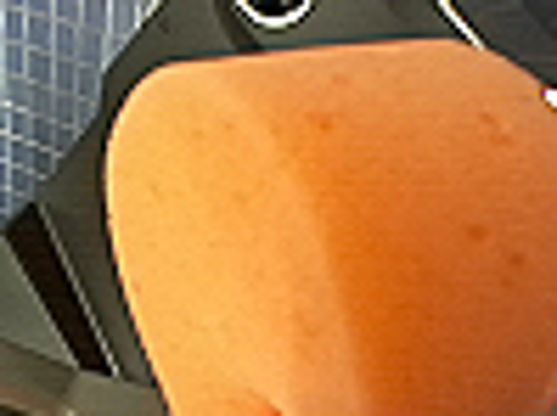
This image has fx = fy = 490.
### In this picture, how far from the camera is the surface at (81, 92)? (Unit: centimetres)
71.4 cm.

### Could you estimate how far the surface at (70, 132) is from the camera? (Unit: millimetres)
747 mm.

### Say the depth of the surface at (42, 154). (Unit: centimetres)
78.8 cm.

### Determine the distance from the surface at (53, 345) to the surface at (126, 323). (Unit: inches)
3.1 in.

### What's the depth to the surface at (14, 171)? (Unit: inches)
32.8 in.

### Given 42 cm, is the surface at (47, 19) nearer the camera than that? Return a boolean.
False

